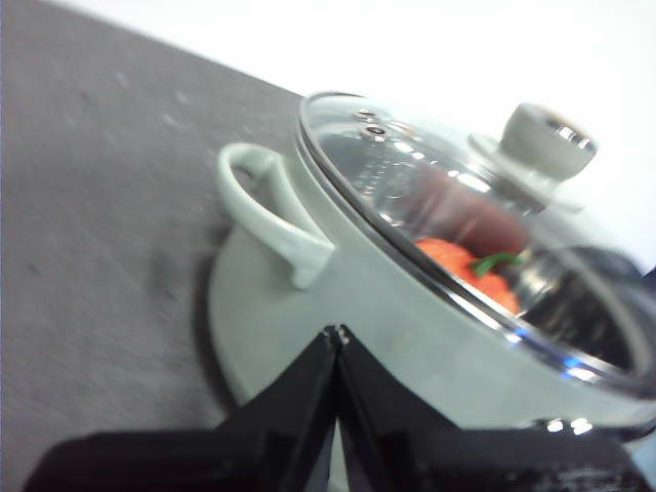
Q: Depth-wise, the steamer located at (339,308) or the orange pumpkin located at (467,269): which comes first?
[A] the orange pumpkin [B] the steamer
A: B
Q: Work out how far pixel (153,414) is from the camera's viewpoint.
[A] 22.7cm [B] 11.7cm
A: A
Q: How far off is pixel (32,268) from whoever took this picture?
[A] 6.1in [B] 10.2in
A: B
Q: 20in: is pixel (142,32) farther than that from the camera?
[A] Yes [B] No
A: A
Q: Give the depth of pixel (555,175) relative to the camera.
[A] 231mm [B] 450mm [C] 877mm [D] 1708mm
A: A
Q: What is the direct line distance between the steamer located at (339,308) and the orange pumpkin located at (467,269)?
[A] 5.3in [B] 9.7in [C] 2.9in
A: A
